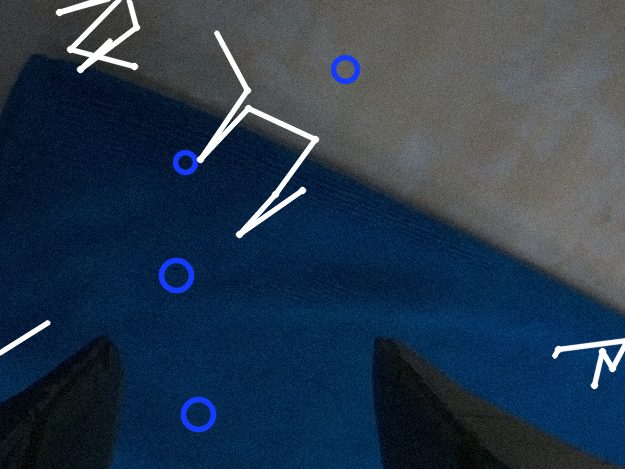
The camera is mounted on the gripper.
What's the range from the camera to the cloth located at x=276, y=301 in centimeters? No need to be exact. 20
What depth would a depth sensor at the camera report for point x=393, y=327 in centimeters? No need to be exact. 23
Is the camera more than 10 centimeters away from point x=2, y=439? No
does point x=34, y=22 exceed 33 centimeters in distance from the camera No
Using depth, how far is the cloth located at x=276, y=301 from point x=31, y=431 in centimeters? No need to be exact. 11
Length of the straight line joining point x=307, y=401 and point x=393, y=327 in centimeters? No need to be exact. 4
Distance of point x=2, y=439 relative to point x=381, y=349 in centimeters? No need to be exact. 8
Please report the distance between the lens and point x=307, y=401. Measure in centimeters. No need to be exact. 23
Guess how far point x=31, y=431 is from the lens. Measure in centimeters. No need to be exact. 9
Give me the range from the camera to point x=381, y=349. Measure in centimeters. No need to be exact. 14
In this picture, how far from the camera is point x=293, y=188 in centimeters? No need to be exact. 18
